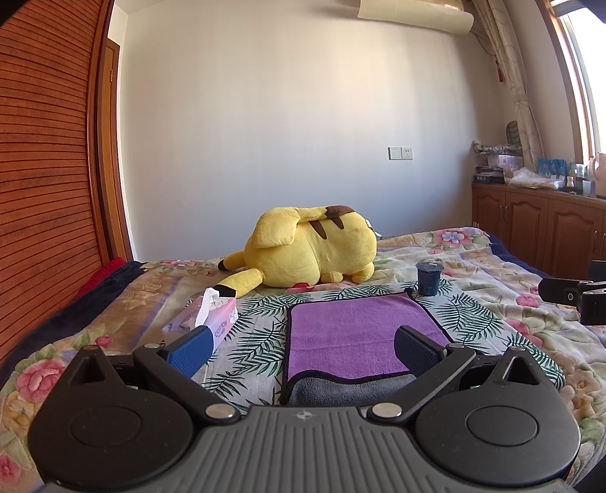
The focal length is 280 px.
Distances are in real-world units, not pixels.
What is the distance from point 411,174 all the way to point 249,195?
109.2 centimetres

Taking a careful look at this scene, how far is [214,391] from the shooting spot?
0.362 meters

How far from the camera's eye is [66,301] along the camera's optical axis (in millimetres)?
575

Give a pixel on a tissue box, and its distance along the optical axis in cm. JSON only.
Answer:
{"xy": [212, 318], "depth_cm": 47.7}

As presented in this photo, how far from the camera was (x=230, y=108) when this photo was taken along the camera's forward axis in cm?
156.4

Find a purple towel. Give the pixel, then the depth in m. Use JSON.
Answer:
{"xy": [356, 334], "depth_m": 0.492}

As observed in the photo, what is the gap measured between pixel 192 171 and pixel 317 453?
189.5 cm

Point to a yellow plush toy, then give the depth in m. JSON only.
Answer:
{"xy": [311, 247], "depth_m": 0.790}

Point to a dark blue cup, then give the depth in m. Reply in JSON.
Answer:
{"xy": [428, 278], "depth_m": 0.609}

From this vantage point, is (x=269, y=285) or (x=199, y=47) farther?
(x=199, y=47)

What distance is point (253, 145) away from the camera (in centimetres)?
165.2

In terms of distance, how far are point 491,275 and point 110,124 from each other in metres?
2.235

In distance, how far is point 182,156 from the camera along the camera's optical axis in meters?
1.635

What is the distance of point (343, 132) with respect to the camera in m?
1.658

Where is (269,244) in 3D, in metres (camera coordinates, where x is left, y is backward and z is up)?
(0.094, -0.734, 0.047)

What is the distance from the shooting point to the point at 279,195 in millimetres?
1762

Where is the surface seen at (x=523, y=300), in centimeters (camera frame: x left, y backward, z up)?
(-55.8, -55.9, -9.6)

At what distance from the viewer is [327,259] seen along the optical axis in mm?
794

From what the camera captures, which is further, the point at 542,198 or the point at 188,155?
the point at 188,155

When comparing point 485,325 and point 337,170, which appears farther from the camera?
point 337,170

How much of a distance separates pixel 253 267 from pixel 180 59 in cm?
168.8
